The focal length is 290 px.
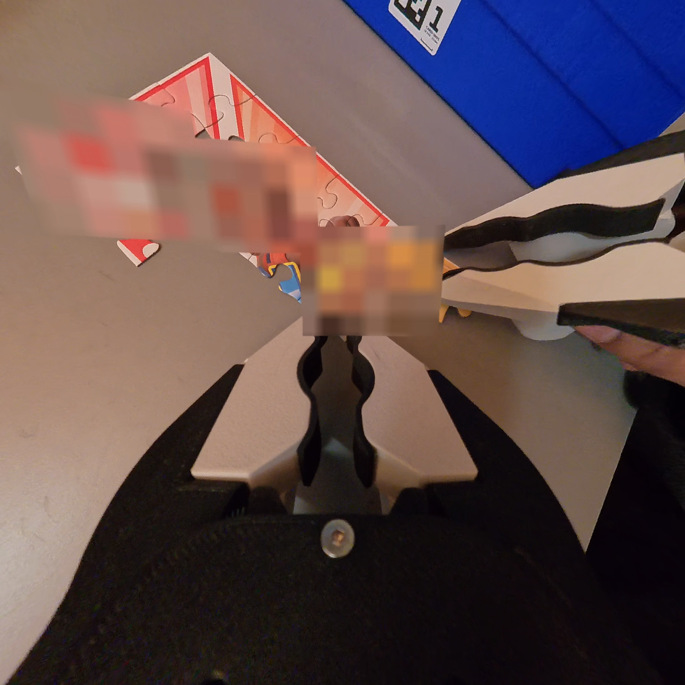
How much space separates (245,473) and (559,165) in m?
0.247

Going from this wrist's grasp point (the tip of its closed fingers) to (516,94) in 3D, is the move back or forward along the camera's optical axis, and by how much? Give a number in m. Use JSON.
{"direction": "forward", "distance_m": 0.019}

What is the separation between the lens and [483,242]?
156mm

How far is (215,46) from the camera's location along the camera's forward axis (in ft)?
0.543

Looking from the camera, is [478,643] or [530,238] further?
[530,238]

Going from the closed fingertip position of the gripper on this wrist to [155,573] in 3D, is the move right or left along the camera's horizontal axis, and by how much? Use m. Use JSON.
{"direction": "left", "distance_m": 0.030}

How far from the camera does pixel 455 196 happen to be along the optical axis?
0.626 ft

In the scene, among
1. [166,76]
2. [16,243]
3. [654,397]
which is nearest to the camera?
[16,243]

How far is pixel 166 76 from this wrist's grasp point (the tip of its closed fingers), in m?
0.160

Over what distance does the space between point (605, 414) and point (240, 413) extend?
0.232 meters

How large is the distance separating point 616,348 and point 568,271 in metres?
0.046

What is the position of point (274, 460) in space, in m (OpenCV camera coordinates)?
(-0.016, 0.027, 0.067)

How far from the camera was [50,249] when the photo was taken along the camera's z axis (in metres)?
0.128

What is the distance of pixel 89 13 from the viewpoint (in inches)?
5.91

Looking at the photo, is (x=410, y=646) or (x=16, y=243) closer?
(x=410, y=646)

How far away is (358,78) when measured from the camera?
187 millimetres

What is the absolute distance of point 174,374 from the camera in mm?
132

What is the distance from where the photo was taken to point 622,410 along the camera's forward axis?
19.4 cm

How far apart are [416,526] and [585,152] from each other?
0.756 ft

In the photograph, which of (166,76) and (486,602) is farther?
(166,76)

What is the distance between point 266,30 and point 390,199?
128 millimetres

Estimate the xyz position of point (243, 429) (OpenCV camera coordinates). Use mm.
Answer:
(-26, 22, 75)

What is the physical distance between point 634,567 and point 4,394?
325 mm

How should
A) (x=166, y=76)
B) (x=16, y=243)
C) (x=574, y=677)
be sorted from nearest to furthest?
(x=574, y=677) < (x=16, y=243) < (x=166, y=76)

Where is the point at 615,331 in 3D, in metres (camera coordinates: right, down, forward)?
(0.117, -0.005, 0.123)

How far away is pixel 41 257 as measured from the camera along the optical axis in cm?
12.7

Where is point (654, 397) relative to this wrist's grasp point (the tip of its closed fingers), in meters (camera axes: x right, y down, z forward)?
(0.208, 0.051, 0.039)
